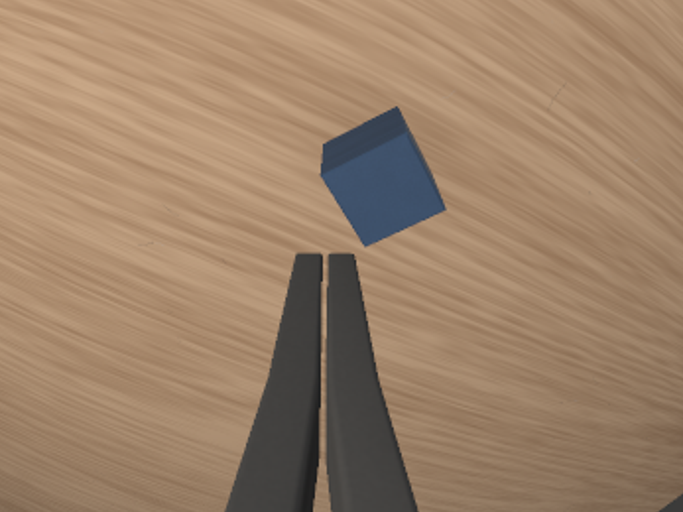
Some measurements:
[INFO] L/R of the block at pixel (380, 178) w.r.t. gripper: right
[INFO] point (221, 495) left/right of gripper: left
